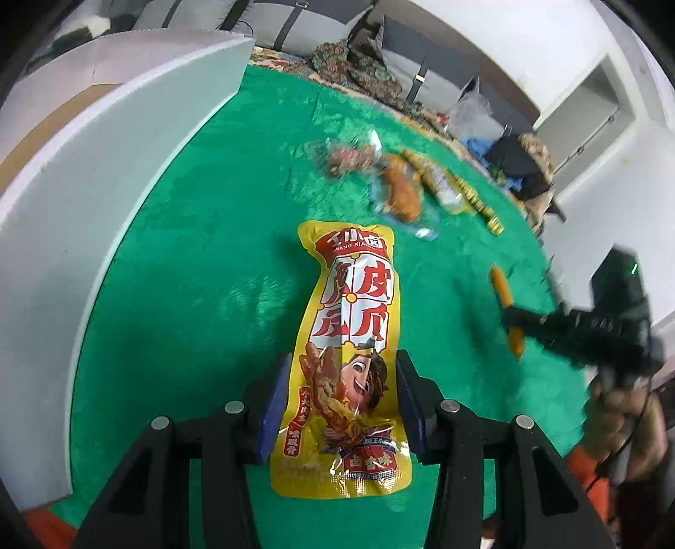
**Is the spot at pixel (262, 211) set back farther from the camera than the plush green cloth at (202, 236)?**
Yes

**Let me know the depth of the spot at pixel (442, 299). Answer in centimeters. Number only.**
25.4

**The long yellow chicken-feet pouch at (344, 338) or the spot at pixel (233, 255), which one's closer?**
long yellow chicken-feet pouch at (344, 338)

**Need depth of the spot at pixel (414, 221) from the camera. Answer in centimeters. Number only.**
29.7

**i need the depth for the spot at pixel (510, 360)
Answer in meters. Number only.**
0.267

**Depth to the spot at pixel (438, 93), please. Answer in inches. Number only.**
37.8

